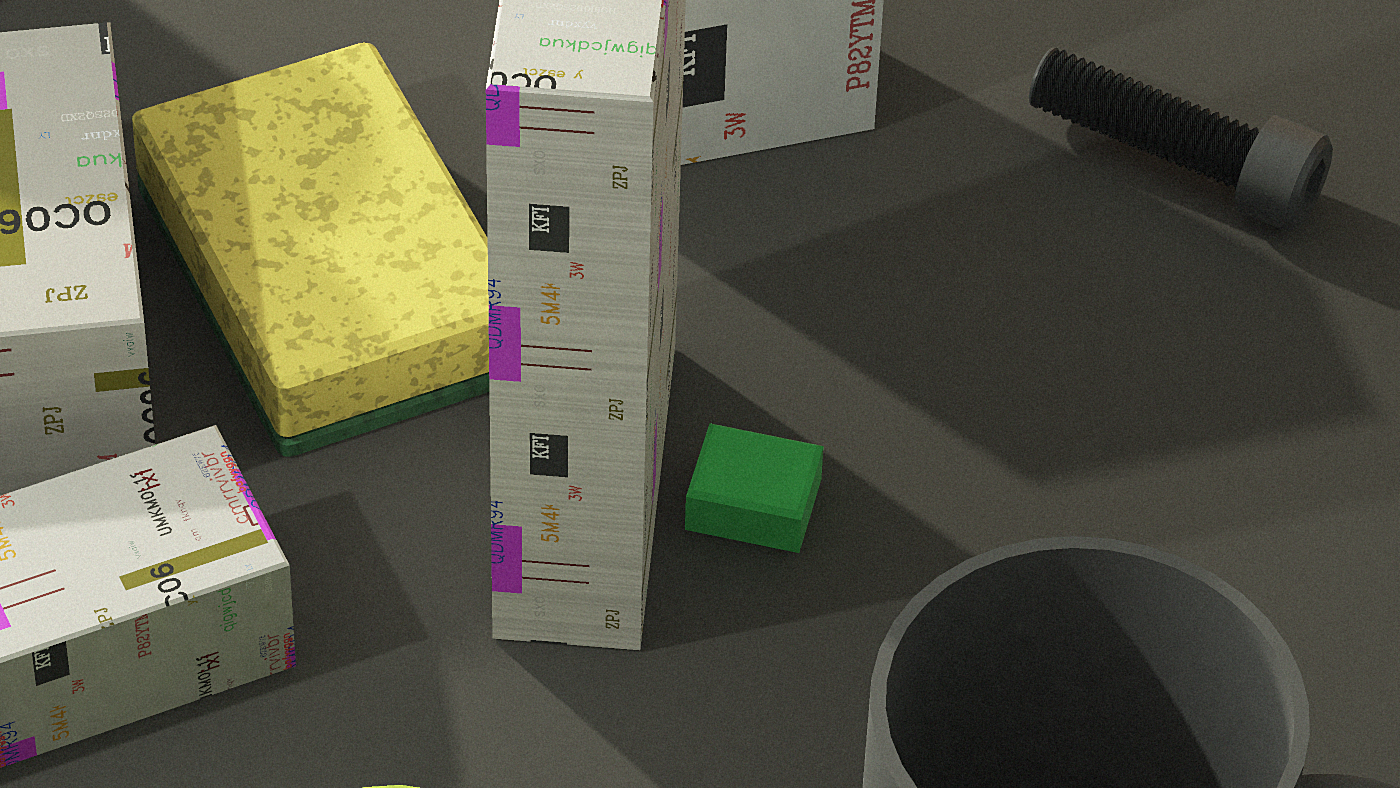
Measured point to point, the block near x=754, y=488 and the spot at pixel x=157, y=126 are 17.1 centimetres apart.
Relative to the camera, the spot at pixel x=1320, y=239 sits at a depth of 118.6 centimetres.
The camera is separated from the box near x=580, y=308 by 101.5 centimetres.
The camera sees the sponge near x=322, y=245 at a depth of 114.1 centimetres.
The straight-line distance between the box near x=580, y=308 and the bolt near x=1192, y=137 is 22.5 centimetres.
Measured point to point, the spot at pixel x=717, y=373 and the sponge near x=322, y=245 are 9.6 centimetres apart.
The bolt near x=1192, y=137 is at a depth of 118.3 centimetres.
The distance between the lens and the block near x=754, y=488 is 111.2 centimetres.
